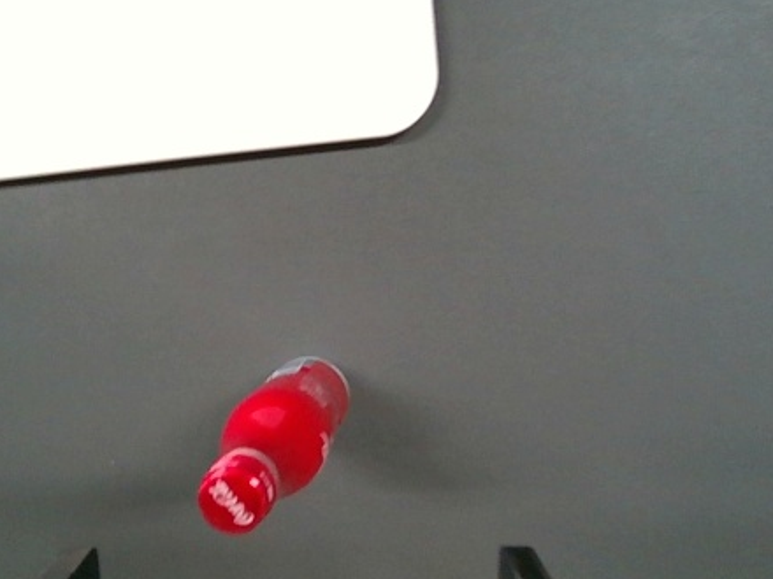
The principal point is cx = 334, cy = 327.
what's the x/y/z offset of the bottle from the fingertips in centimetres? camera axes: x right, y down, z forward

-1.5, -0.7, 14.5

